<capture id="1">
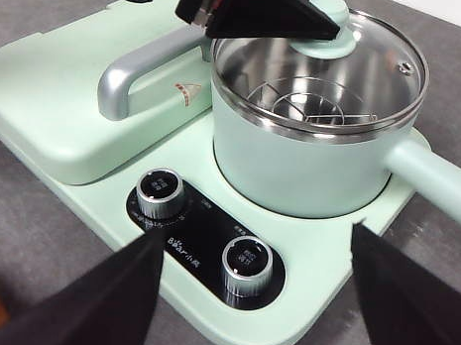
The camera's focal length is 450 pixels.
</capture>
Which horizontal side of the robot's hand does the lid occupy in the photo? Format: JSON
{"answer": "right"}
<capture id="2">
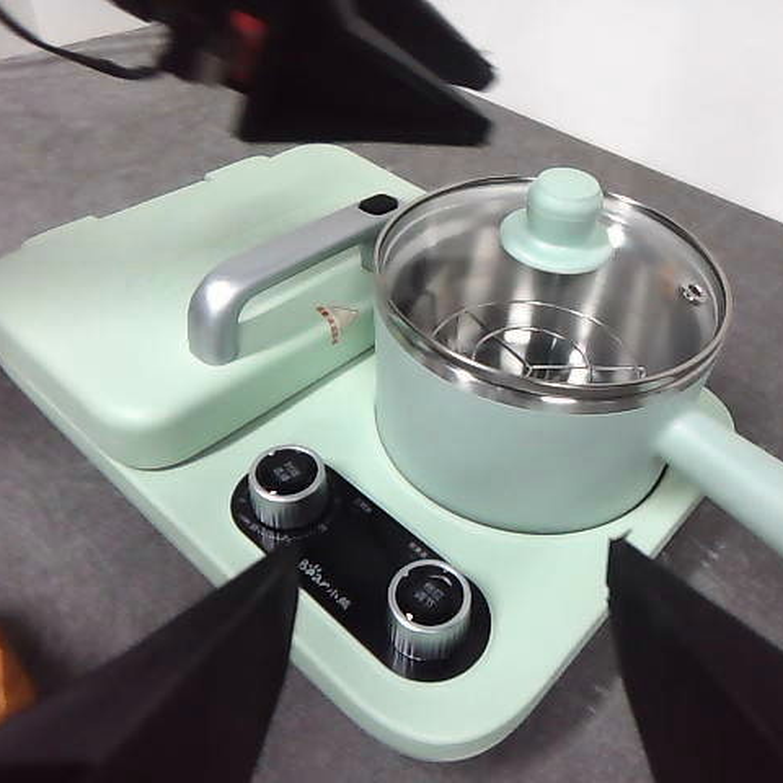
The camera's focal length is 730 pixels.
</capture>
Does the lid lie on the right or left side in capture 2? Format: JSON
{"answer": "right"}
